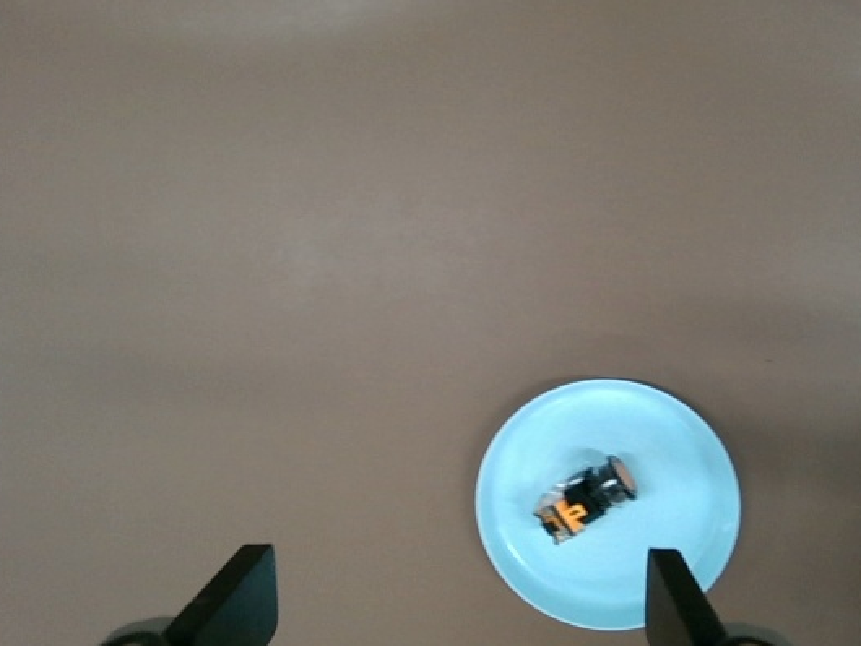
With respect to the gripper tips, the lateral displacement of the switch is 6.8 centimeters to the right.
The blue plate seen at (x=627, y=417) is located 30.2 centimeters from the end effector's fingertips.
Along the tool axis, the switch sits beyond the tool tip by 25.9 centimeters.
